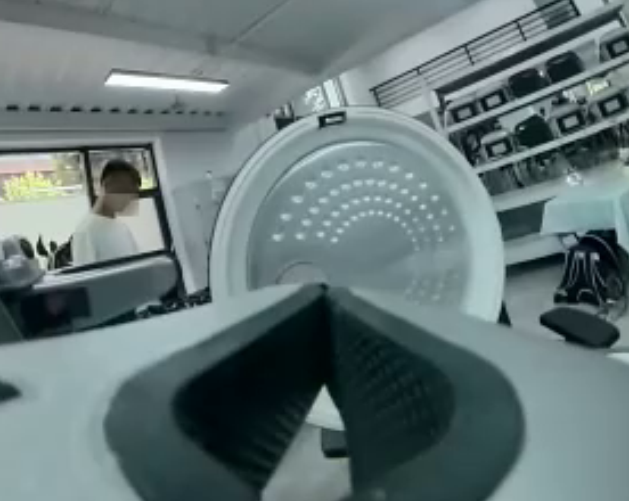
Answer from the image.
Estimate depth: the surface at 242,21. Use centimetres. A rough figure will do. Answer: Somewhere near 245 centimeters.
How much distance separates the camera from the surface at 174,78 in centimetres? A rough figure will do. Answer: 265 centimeters from the camera.
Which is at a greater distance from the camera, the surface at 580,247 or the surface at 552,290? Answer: The surface at 552,290, it's more distant.
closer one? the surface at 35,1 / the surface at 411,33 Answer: The surface at 35,1, by the look of it.
